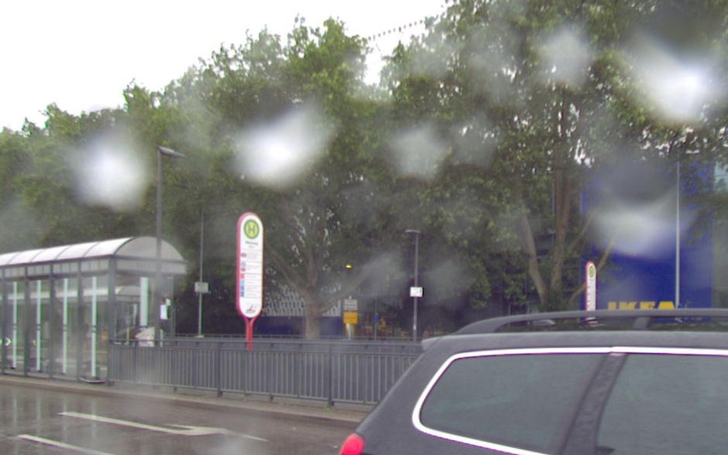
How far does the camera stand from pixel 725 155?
27.4m

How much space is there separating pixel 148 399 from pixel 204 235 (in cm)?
4478

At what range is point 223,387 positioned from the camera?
42.9 ft

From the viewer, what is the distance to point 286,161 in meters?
40.7

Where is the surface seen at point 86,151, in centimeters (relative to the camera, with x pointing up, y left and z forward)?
(423, 1635, 4779)

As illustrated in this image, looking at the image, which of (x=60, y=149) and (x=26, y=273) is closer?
(x=26, y=273)

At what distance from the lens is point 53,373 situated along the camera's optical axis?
1815 cm

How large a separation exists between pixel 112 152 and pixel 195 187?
4.64 metres

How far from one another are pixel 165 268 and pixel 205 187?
86.4ft

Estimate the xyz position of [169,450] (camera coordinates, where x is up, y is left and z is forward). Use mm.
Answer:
(-4071, 3633, 14377)

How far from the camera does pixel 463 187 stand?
32.7 meters

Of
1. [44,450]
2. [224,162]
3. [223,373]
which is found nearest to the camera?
[44,450]

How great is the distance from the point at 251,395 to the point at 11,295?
9699mm

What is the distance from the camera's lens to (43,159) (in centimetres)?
5832

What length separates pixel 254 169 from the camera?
43.5 metres

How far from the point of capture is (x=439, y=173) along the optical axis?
3294 centimetres

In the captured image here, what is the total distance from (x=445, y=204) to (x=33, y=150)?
140 ft

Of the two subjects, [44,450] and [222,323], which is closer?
[44,450]

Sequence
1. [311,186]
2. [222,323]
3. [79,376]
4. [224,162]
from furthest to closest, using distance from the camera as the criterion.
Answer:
[222,323], [224,162], [311,186], [79,376]

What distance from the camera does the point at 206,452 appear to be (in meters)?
13.4

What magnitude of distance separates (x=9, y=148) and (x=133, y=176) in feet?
85.6

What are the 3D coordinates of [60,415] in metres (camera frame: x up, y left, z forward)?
(-2.88, 4.74, 12.19)

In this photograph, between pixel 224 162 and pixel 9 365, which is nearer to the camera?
pixel 9 365
